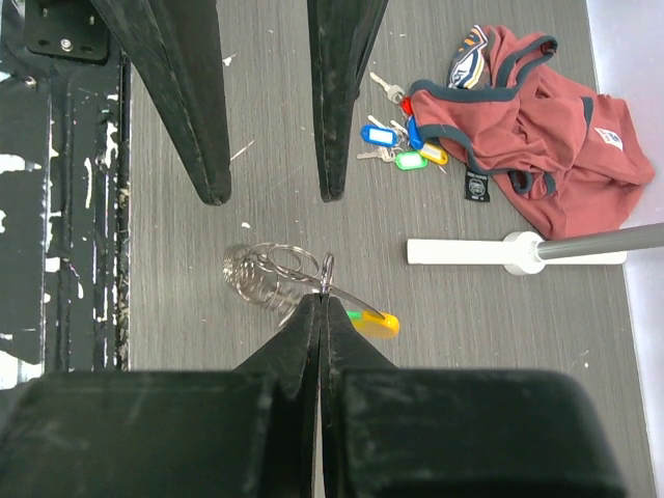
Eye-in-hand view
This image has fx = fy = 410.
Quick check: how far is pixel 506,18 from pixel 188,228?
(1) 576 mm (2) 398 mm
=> 1
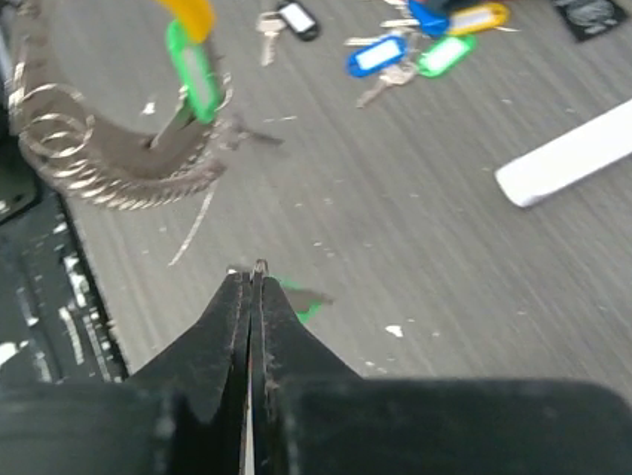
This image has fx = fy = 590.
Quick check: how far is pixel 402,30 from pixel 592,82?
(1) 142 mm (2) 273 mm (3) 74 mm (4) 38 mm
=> 1
